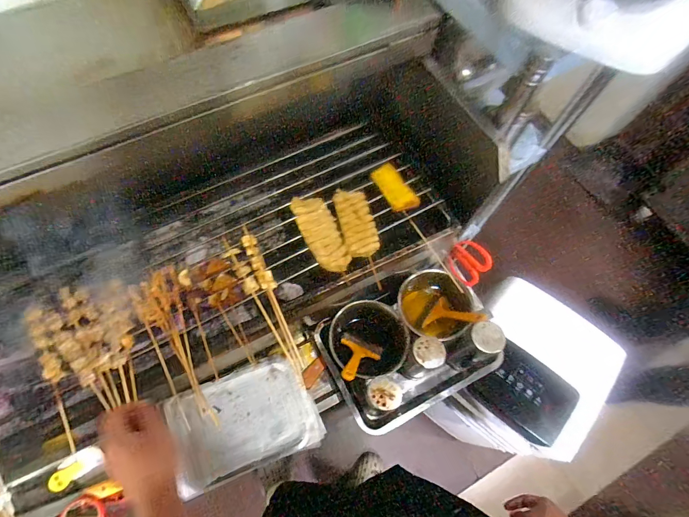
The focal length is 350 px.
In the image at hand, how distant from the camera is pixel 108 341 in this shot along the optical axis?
57.8cm

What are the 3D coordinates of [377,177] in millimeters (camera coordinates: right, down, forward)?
(64, -161, 739)

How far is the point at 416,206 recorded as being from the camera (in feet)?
2.378

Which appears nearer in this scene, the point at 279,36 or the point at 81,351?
the point at 81,351

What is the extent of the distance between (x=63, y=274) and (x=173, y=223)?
222 mm

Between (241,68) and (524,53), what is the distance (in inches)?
19.37

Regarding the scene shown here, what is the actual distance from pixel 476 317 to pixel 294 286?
389 millimetres

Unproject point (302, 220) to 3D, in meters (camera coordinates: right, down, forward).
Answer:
(-0.083, -0.071, 0.689)

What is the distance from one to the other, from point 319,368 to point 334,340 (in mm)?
79

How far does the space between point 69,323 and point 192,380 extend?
24.4 cm

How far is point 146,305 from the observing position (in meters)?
0.600

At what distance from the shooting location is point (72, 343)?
0.570m

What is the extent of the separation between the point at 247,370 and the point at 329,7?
0.727 meters

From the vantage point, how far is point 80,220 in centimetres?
62.2

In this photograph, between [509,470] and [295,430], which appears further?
[509,470]

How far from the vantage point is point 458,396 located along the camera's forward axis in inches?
37.69

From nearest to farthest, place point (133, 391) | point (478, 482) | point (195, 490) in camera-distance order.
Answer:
point (133, 391), point (195, 490), point (478, 482)

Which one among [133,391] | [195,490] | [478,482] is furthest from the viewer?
[478,482]

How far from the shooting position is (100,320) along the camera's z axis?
0.590m

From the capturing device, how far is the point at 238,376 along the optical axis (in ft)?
2.448

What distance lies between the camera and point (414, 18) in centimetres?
67.6

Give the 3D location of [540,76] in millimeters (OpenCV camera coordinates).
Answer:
(296, -274, 578)
